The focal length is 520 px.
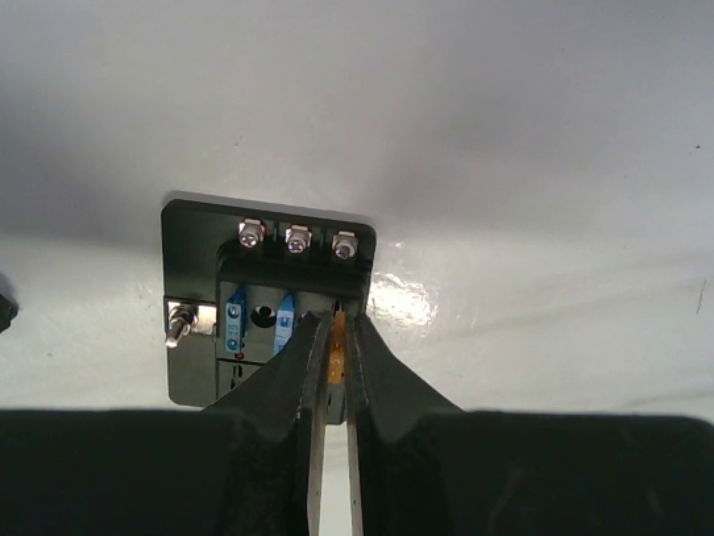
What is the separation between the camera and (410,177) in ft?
0.540

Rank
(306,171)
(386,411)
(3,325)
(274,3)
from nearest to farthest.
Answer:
(386,411)
(274,3)
(306,171)
(3,325)

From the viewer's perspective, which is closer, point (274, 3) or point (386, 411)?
point (386, 411)

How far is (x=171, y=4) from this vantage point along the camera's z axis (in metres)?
0.143

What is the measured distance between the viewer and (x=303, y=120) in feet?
0.516

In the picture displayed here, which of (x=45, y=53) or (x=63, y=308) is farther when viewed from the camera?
(x=63, y=308)

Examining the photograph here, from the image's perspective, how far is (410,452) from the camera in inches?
1.66

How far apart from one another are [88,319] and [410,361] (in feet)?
0.406

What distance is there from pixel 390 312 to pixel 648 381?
10.5 centimetres

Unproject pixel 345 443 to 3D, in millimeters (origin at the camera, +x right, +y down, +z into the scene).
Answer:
(-5, 74, 220)

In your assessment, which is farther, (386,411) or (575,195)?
(575,195)

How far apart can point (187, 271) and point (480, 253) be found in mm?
101

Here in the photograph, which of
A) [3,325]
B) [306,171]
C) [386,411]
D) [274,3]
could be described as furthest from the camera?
[3,325]

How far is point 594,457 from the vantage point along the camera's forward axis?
3.2cm

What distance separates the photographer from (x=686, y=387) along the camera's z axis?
20.2 cm

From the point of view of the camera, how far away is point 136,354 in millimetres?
202

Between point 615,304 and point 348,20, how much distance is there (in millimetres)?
132

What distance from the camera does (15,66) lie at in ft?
0.498

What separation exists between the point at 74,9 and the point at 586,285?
18.4cm

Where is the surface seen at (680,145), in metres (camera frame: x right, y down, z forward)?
(0.099, -0.037, 0.158)

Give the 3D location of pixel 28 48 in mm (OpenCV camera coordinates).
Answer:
(-98, -65, 149)

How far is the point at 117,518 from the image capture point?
2.9 centimetres

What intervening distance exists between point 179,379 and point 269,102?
0.113 m
